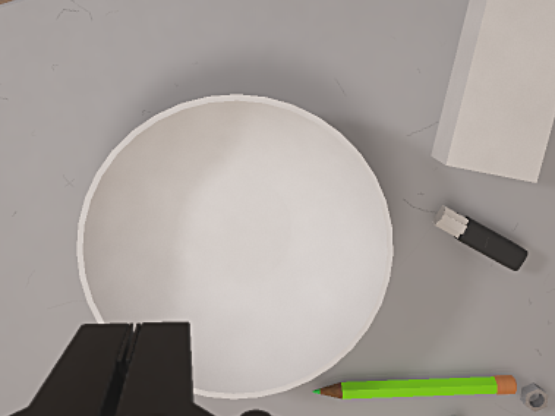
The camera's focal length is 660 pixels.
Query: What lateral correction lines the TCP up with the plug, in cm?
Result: 16 cm right
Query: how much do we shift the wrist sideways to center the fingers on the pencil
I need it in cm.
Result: 13 cm right
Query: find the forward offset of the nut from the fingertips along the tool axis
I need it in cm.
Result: approximately 24 cm
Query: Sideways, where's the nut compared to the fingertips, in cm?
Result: 20 cm right
